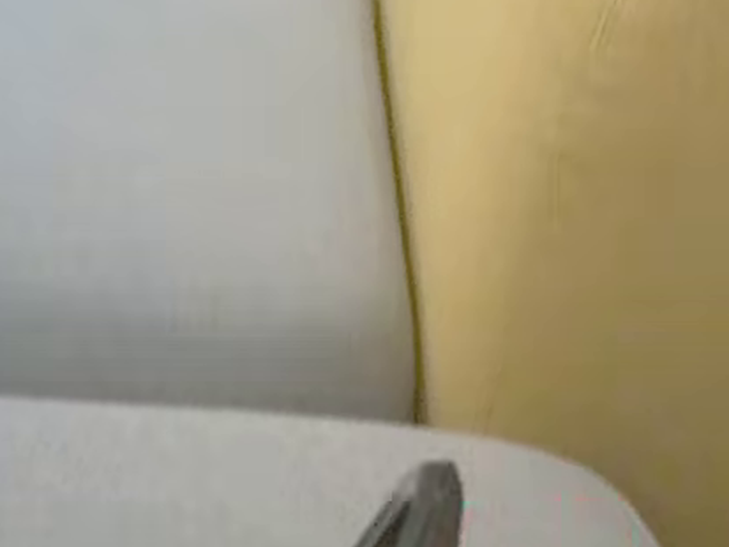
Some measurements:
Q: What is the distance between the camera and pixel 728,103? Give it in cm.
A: ~39.6 centimetres.
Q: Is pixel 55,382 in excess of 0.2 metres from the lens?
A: Yes.
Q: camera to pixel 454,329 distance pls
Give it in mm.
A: ~541 millimetres.
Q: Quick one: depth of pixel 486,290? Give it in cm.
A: ~50.2 centimetres.
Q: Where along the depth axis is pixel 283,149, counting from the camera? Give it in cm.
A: ~67.9 centimetres.
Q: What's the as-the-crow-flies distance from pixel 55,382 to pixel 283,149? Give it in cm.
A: ~24.4 centimetres.
